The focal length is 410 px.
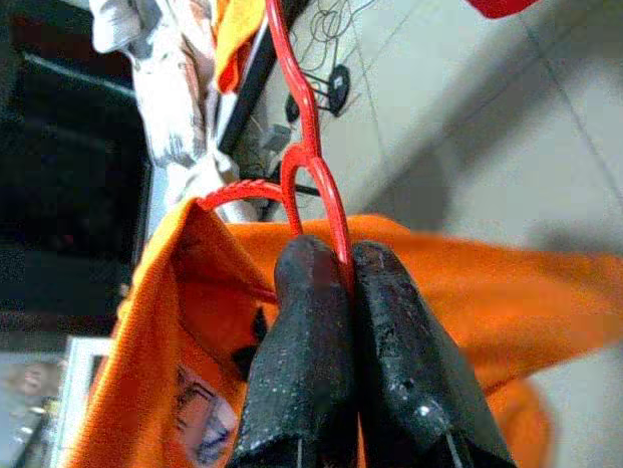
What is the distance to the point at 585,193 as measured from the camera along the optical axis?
2.560 ft

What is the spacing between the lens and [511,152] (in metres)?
0.941

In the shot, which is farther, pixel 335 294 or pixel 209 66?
pixel 209 66

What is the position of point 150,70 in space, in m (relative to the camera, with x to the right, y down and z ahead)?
(-0.242, -0.245, 0.601)

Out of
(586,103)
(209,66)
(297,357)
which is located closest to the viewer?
(297,357)

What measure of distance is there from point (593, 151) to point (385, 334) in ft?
3.005

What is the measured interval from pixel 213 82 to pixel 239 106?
92mm

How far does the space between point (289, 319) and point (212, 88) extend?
20.27 inches

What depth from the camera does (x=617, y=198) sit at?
73.1cm

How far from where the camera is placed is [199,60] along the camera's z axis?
20.38 inches

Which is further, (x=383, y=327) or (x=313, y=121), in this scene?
(x=313, y=121)

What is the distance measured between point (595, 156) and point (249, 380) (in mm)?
925

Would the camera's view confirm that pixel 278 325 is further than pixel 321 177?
No

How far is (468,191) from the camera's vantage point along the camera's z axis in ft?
3.408

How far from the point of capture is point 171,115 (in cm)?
50.2

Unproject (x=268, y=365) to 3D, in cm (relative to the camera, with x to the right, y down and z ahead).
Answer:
(-0.7, 2.0, 6.2)

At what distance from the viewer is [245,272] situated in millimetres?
153

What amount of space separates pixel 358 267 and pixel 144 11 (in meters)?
0.613

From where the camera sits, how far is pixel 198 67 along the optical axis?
1.703 ft

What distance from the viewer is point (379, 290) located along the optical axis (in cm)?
7.2

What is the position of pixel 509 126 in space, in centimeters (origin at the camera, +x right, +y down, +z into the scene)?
(47.3, -25.9, 95.5)

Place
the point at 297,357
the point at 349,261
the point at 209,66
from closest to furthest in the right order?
1. the point at 297,357
2. the point at 349,261
3. the point at 209,66
